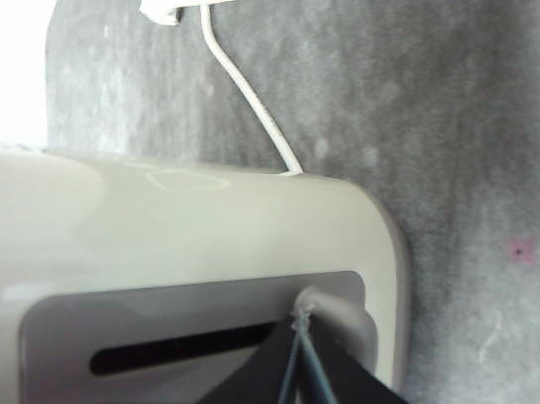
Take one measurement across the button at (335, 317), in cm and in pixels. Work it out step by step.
Real size ~ 3.0 cm
Edges: (301, 292), (378, 349)
Size in the image = sqrt((378 - 301)**2 + (349 - 292)**2) = 96 px
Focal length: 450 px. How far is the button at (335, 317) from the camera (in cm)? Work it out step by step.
Depth = focal length * real size / size in the image = 450 * 3.0 / 96 = 14.1 cm
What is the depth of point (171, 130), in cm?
36.4
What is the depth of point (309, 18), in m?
0.23
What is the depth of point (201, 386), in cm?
12.2
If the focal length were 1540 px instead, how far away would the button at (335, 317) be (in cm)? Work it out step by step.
Depth = focal length * real size / size in the image = 1540 * 3.0 / 96 = 48.1 cm
